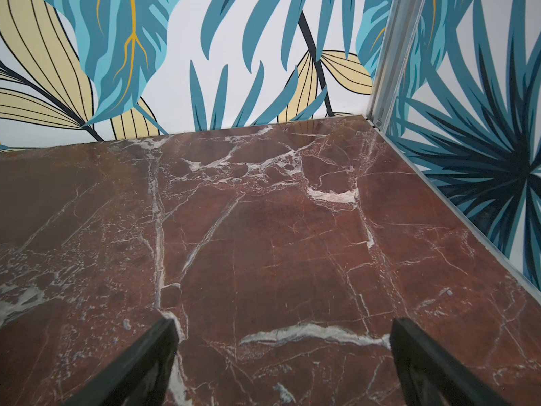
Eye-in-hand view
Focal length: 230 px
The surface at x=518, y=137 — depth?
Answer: Roughly 23.5 cm from the viewpoint.
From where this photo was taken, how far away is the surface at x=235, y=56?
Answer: The camera is 37.6 cm from the surface at x=235, y=56.
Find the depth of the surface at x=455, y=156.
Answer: That's 31.6 cm.
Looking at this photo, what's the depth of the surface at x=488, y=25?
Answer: Maybe 24.9 cm.
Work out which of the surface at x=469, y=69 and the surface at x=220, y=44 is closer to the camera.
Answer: Looks like the surface at x=469, y=69.
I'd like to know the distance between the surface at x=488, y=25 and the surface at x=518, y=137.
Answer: 12.8 cm or so.
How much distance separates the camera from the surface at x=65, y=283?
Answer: About 22.2 cm.
